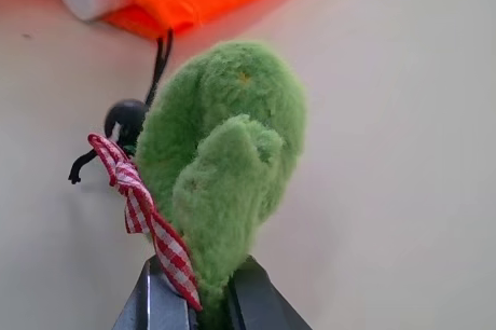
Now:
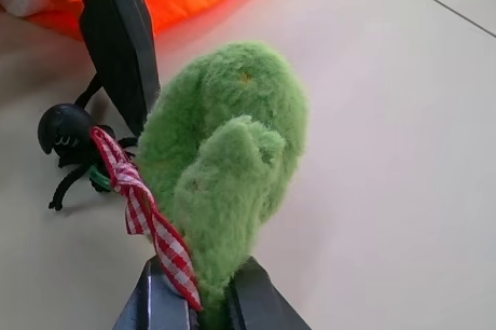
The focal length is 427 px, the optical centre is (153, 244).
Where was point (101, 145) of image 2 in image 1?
on the gripper
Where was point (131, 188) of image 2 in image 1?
on the gripper
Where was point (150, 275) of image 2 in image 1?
on the gripper
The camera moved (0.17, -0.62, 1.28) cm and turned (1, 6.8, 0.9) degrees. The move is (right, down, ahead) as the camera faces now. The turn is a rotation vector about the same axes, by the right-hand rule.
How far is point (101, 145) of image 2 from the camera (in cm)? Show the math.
Same point in image 1: it moves with the camera, so can't triangulate
Estimated depth ≈ 10.4 cm
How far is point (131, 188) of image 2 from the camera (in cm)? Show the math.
Same point in image 1: it moves with the camera, so can't triangulate
Estimated depth ≈ 8.9 cm
